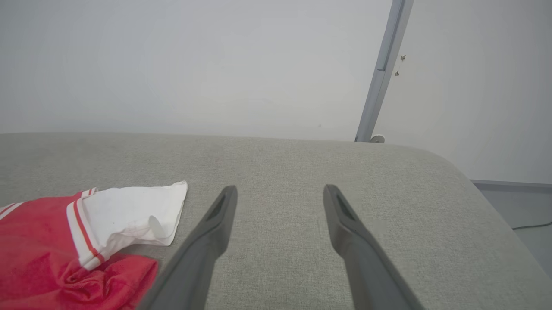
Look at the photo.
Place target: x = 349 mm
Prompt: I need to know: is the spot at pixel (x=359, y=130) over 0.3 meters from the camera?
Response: Yes

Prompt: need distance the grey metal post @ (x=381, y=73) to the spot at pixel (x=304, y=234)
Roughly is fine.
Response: 0.48 meters

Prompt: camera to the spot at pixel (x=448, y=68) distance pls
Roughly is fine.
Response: 0.53 meters

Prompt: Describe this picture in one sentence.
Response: Two dark gripper fingers reach over a grey table with a crumpled red and white cloth at the left, in front of a pale wall or panel.

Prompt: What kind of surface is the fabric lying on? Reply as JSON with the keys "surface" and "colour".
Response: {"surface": "table top", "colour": "grey"}

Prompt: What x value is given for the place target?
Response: 349 mm

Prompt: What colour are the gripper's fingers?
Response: Dark grey

